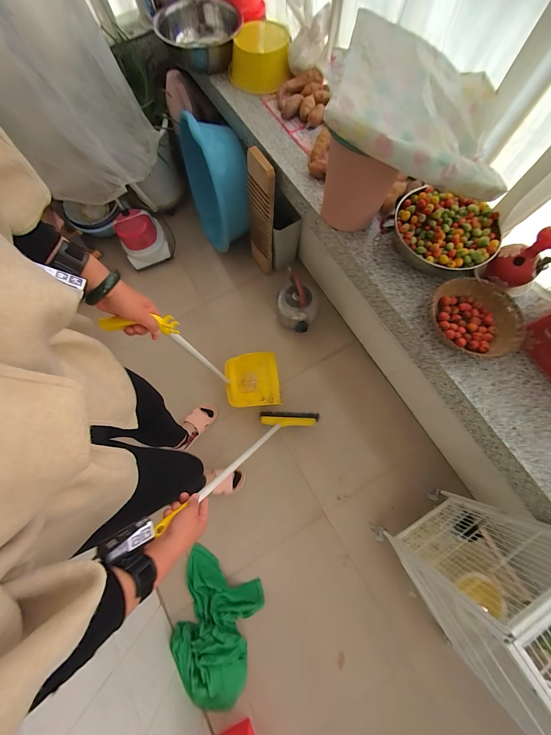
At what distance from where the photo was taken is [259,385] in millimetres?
1225

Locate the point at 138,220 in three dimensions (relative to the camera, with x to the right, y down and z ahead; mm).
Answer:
(-725, -782, 1352)

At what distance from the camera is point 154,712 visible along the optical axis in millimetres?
879

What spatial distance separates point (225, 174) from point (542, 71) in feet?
3.322

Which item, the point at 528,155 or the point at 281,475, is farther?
the point at 281,475

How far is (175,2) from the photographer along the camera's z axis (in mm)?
993

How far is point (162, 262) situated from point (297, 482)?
138.9 cm

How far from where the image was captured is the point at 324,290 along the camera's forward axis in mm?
1404

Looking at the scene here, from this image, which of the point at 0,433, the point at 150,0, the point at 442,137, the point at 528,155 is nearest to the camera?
the point at 0,433

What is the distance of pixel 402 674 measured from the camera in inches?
39.70

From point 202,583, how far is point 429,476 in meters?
1.063

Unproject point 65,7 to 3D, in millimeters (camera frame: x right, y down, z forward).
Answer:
(-604, -1034, 717)

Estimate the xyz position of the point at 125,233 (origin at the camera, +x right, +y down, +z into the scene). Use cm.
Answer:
(-80.1, -71.4, 136.0)

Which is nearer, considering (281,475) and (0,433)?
(0,433)

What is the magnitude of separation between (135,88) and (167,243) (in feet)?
2.079

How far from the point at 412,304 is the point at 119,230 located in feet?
4.780

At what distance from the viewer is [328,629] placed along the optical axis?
43.72 inches

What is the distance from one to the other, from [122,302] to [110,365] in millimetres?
113

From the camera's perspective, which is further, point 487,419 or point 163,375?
point 163,375

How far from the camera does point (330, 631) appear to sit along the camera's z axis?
3.620 feet

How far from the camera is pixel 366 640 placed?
3.505 ft

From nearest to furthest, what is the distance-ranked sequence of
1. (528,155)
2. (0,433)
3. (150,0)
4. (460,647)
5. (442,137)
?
(0,433), (442,137), (528,155), (460,647), (150,0)

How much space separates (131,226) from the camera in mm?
1355
